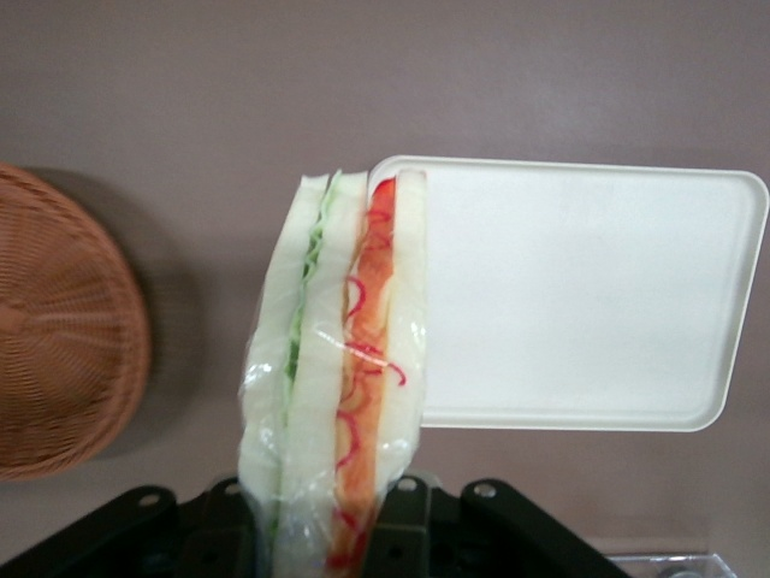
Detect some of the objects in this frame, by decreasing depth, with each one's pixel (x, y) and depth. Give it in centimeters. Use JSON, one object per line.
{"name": "white plastic tray", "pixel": [561, 295], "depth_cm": 46.5}
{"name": "brown wicker basket", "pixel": [75, 342], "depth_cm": 45.0}

